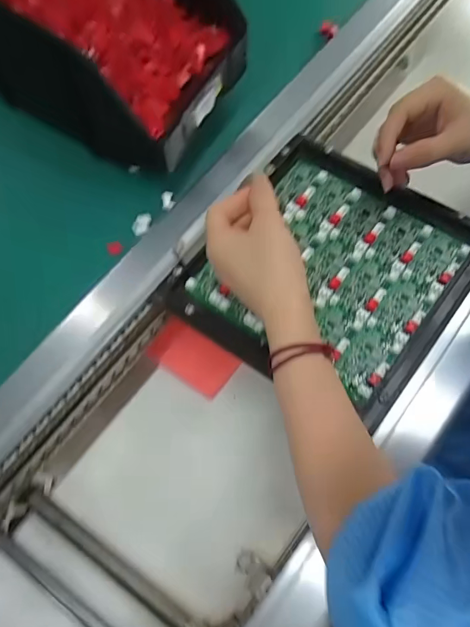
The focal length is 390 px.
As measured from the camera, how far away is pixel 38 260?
22.09 inches

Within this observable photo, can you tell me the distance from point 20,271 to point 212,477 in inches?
14.00

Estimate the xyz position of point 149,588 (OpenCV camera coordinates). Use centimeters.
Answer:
(-7.9, 25.3, 31.9)

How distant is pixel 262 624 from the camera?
22.5 cm

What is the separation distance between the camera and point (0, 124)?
0.453 m

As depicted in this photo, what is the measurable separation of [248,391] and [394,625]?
31.0 cm

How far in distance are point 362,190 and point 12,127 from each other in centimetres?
32.6

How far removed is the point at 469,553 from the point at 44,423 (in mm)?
334

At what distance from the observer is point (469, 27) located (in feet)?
2.049

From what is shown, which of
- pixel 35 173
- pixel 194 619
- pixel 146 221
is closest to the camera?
pixel 194 619

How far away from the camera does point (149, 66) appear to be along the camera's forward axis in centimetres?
42.9

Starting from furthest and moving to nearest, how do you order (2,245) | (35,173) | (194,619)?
(2,245)
(35,173)
(194,619)

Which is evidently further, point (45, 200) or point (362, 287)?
point (45, 200)

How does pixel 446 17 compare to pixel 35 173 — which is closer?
pixel 35 173

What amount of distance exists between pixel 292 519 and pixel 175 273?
26.8 centimetres

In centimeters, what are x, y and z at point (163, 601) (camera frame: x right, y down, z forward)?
(-6.5, 26.1, 30.9)

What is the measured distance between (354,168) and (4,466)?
0.409 m

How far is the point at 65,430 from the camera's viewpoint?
1.212 ft

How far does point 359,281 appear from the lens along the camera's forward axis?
0.362 metres

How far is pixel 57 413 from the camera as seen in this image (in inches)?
13.83

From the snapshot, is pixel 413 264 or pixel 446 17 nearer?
pixel 413 264

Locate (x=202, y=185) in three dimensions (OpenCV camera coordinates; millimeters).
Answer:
(-23, -112, 450)

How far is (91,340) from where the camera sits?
0.386 metres
